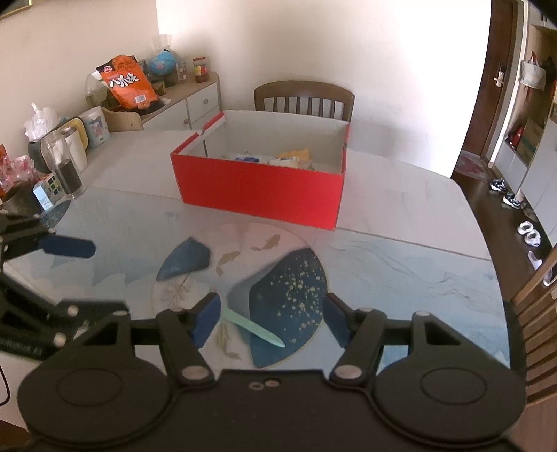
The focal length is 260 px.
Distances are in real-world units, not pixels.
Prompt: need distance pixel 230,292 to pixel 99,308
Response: roughly 20.4 cm

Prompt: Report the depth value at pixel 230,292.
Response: roughly 33.5 cm

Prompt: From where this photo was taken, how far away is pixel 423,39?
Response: roughly 71.0 cm

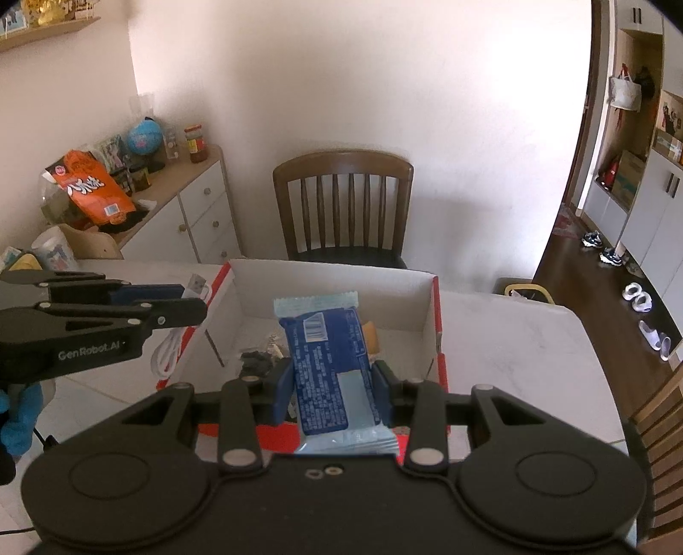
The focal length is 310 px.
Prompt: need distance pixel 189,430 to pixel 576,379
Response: roughly 50.2 cm

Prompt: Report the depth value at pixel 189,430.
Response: roughly 7.4 cm

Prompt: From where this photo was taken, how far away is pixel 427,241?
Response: roughly 117.8 cm

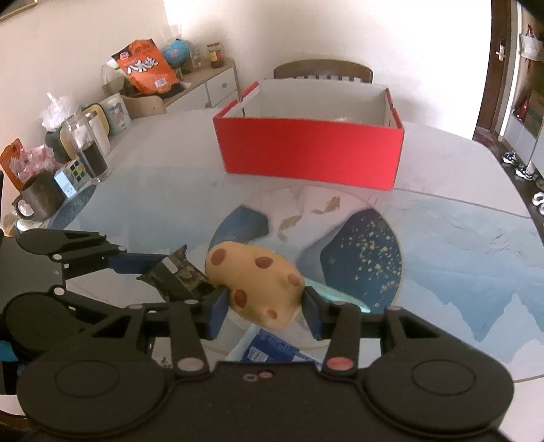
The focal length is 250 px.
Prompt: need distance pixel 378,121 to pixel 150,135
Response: roughly 58.4 cm

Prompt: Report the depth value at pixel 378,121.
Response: roughly 45.6 cm

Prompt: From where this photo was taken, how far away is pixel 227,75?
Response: roughly 105.8 cm

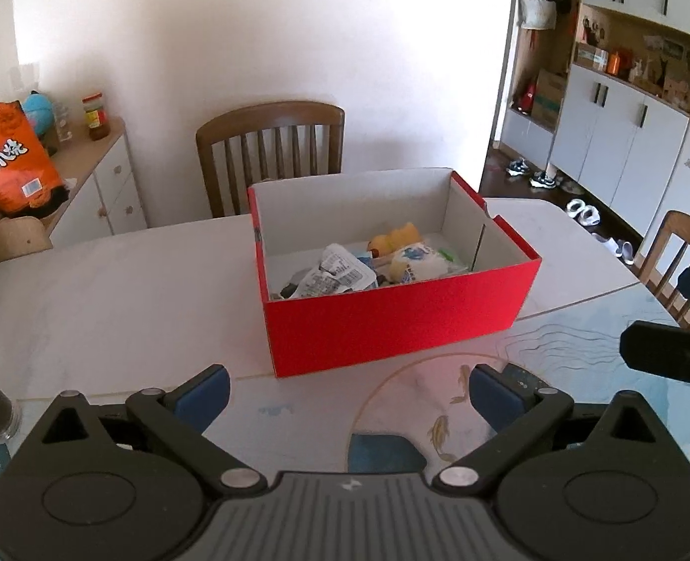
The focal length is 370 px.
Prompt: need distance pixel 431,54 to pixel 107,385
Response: roughly 121.9 cm

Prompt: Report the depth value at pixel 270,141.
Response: roughly 108.2 cm

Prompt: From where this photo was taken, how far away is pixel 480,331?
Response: roughly 39.7 cm

